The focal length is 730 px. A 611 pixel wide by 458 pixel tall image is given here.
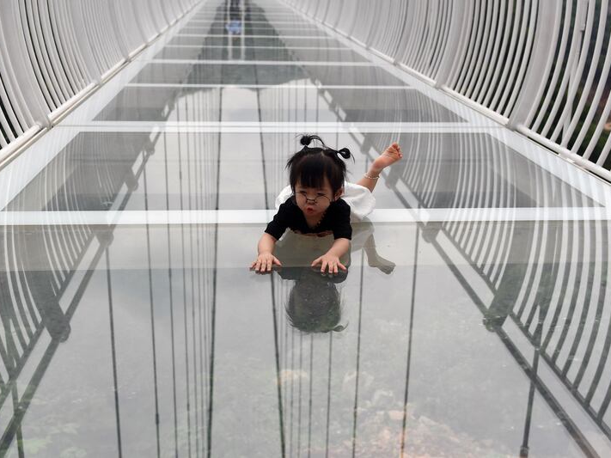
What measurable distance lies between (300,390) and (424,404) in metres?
0.37

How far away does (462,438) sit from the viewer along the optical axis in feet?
6.51

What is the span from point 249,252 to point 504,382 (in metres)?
1.45

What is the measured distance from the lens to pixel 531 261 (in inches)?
129

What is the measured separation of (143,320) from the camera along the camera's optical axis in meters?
2.63

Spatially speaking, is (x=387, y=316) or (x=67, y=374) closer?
(x=67, y=374)

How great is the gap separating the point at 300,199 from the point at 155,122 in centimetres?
323

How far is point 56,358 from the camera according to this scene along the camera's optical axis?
2371 millimetres

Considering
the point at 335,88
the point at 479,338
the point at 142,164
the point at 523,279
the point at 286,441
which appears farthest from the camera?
the point at 335,88

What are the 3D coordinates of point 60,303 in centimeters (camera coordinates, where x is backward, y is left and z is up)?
(-279, 94, -29)

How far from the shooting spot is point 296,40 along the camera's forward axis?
46.8 feet

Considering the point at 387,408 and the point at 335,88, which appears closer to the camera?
the point at 387,408

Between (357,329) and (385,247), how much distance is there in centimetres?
93

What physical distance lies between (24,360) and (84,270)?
0.78 meters

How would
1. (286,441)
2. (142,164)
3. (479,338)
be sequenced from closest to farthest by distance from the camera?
(286,441) → (479,338) → (142,164)

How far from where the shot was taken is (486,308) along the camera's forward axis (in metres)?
2.78

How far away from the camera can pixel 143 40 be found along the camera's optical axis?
12.0 meters

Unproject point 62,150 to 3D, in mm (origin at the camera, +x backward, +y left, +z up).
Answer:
(-5136, 1720, 553)

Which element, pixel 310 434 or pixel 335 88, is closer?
pixel 310 434

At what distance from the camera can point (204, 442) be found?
1947 mm

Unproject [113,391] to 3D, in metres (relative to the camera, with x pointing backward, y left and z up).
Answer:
(-2.18, 0.57, -0.49)

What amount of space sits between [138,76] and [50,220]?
5.44 metres

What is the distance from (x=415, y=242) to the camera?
3.50 meters
